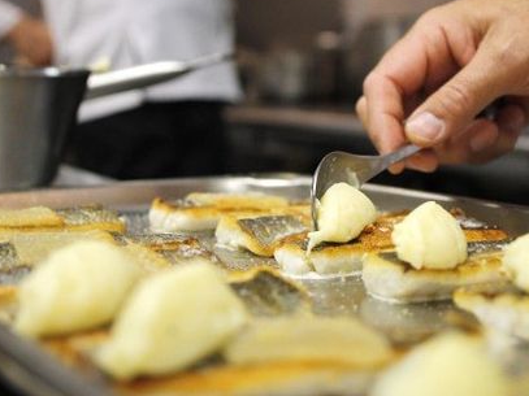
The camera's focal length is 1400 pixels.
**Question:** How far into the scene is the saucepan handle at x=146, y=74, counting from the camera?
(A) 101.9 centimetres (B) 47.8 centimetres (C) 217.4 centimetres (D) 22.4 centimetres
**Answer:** A

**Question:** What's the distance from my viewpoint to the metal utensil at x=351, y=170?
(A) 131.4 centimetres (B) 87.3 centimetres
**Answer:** B

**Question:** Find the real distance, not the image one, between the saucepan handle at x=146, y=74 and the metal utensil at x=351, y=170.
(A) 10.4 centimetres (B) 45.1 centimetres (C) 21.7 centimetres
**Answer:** C

